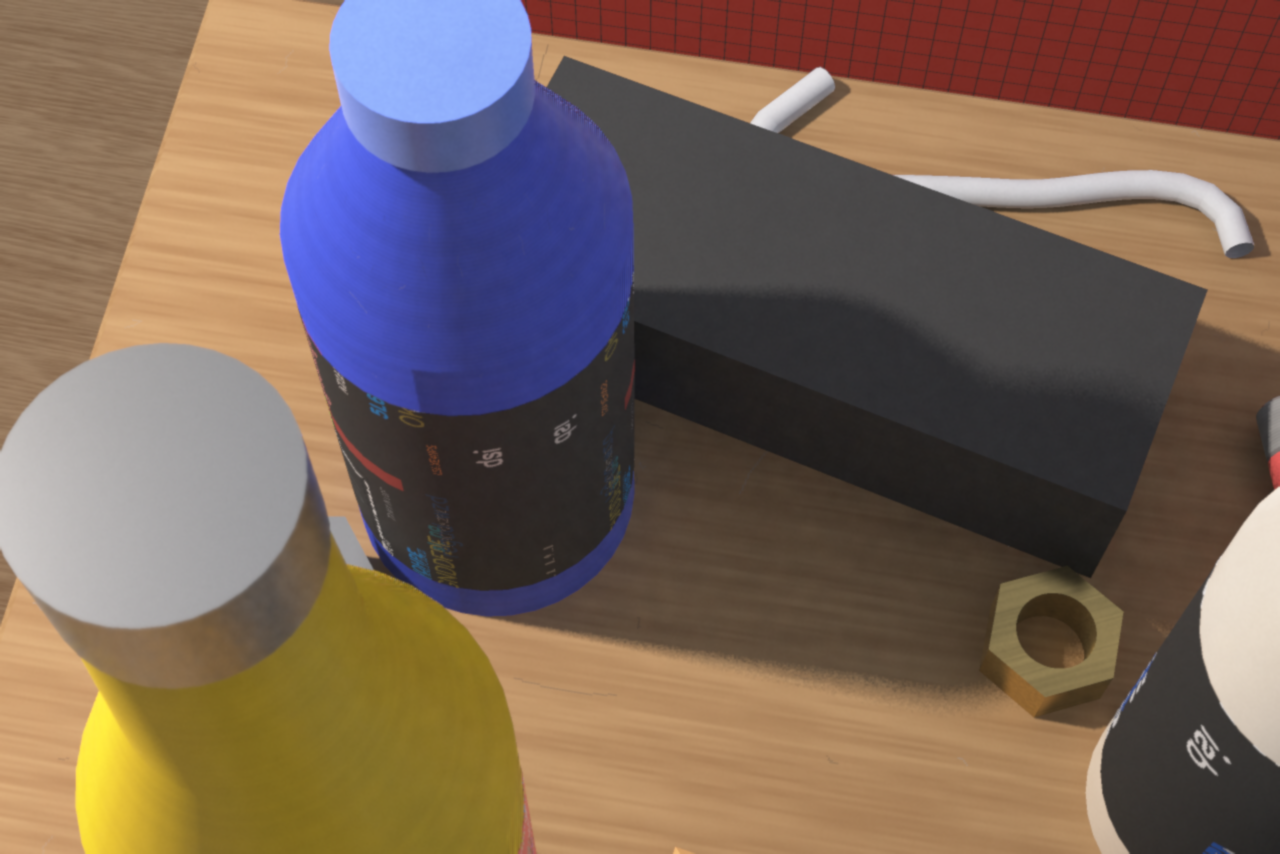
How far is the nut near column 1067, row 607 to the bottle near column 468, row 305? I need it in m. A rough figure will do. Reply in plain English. From the nut near column 1067, row 607 to the bottle near column 468, row 305 it is 0.16 m.
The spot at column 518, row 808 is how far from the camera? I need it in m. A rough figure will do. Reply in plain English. The spot at column 518, row 808 lies at roughly 0.29 m from the camera.
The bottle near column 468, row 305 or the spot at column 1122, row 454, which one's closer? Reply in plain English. Of the spot at column 1122, row 454 and the bottle near column 468, row 305, the one in front from the camera's view is the bottle near column 468, row 305.
